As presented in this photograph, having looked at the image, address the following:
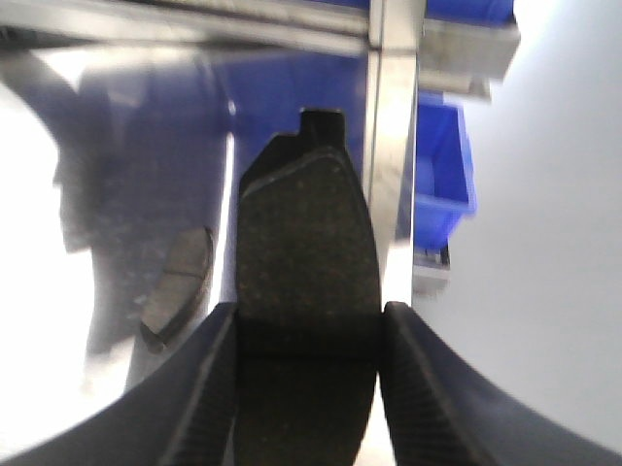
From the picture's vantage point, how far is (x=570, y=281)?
4.298ft

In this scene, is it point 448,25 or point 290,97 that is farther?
point 448,25

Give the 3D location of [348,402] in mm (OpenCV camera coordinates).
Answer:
(9, 47, 121)

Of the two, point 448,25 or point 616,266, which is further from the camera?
point 616,266

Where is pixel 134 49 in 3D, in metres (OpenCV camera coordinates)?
(-0.236, -0.227, 0.646)

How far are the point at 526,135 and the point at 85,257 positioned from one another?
161.7 cm

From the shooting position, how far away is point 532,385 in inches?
45.29

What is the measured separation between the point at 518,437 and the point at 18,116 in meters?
0.64

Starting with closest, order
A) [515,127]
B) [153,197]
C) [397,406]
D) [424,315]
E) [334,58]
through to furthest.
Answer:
[397,406] → [153,197] → [334,58] → [424,315] → [515,127]

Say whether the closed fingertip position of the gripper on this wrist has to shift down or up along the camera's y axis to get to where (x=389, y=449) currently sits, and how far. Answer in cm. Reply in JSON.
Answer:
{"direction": "down", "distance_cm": 11.9}

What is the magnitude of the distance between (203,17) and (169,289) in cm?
42.3

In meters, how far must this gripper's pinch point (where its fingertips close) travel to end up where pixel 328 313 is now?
0.01

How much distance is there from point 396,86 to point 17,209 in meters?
0.43

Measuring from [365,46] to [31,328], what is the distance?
49.9cm

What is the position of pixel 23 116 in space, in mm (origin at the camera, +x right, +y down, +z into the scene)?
(-334, -119, 562)

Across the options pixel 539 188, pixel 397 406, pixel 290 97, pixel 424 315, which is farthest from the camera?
pixel 539 188

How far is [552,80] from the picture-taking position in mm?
1891

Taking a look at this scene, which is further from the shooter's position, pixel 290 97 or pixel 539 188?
pixel 539 188

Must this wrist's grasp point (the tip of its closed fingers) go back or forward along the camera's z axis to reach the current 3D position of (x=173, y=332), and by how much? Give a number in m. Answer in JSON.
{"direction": "forward", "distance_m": 0.248}

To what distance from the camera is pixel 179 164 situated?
19.53 inches

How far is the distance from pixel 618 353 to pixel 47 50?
1.36 metres

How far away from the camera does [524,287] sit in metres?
1.29

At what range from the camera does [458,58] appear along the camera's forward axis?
678 mm

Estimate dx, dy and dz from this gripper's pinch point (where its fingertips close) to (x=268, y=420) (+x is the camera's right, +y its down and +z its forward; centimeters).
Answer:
(-1.1, 2.2, 0.2)

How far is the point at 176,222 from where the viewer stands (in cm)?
44.3

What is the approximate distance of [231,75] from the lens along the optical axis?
601mm

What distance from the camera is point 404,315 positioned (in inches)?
4.23
